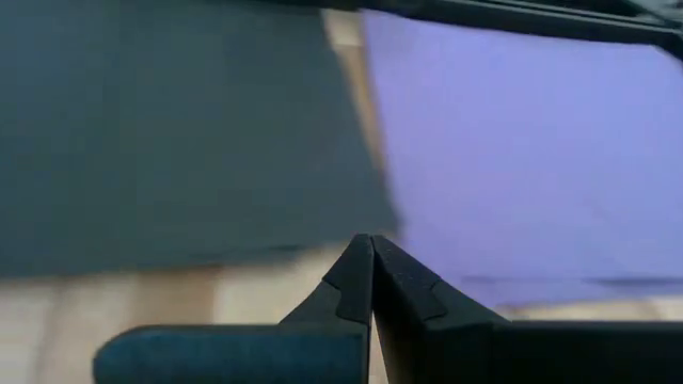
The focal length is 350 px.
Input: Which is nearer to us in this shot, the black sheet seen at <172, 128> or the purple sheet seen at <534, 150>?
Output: the black sheet
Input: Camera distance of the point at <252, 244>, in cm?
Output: around 16.4cm
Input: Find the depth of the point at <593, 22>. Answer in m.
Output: around 0.333m
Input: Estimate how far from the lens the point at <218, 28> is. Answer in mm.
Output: around 250mm
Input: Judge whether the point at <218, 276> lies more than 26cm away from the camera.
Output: no
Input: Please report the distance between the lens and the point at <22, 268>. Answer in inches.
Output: around 5.5in
